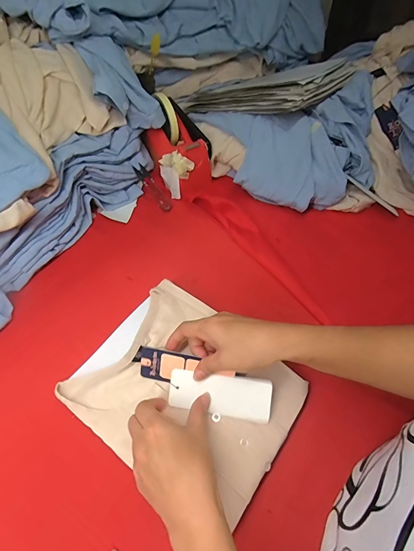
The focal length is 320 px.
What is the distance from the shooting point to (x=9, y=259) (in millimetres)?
485

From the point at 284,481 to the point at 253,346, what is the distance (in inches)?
7.39

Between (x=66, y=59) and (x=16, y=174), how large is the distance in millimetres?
219

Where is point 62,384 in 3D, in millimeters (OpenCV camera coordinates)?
(-176, 133, 384)

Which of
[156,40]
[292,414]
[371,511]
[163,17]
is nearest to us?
[371,511]

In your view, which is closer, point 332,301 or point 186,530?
point 186,530

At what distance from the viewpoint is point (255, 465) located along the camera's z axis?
1.151 ft

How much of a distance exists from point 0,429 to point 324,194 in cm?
60.7

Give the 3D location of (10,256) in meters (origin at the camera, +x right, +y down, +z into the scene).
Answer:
(-0.301, -0.029, 0.483)

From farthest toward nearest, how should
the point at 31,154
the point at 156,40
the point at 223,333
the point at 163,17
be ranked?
1. the point at 163,17
2. the point at 156,40
3. the point at 31,154
4. the point at 223,333

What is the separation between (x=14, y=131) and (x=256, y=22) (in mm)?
561

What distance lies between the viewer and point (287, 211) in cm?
57.2

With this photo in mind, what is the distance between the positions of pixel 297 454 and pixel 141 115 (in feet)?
1.85

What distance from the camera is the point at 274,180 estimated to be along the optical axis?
55.9 centimetres

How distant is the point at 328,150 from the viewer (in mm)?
553

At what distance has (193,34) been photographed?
2.093 ft

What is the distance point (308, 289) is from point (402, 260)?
16.5 centimetres

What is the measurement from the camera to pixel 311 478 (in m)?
0.38

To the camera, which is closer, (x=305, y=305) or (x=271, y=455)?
(x=271, y=455)

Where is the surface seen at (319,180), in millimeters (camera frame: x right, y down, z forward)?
(196, -166, 549)

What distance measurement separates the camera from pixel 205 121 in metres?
0.60

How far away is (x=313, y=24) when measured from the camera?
738 millimetres
